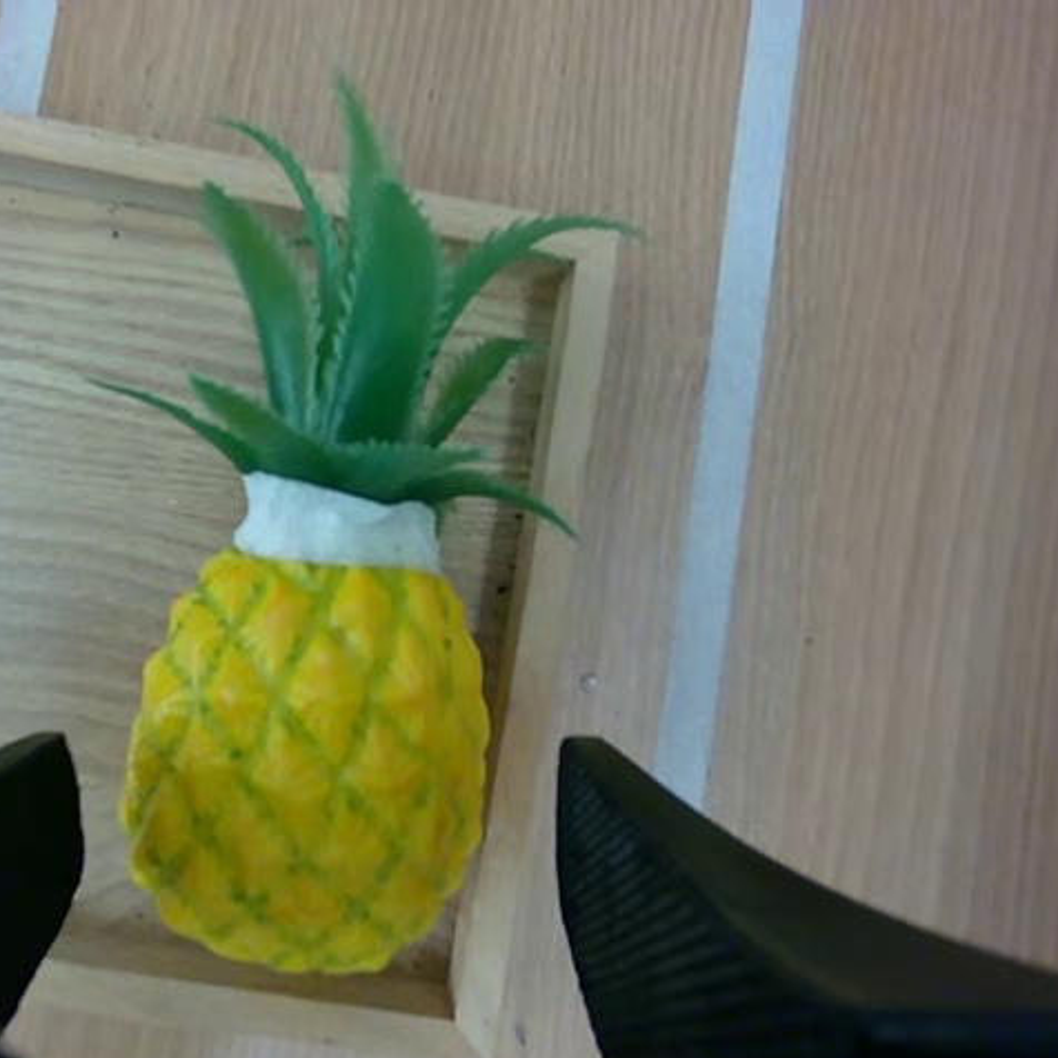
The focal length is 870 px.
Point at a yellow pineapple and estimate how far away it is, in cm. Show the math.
Position in the image: (310, 754)
Endpoints: (193, 938), (414, 199)
Apparent size = √((414 − 193)² + (938 − 199)²) = 771 px
True size ≈ 10.6 cm
Distance from the camera = focal length × true size ÷ apparent size = 870 × 10.6 ÷ 771 = 12.0 cm
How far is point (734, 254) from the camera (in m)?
0.190
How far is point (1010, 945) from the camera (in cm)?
18.8
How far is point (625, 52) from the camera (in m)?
0.190
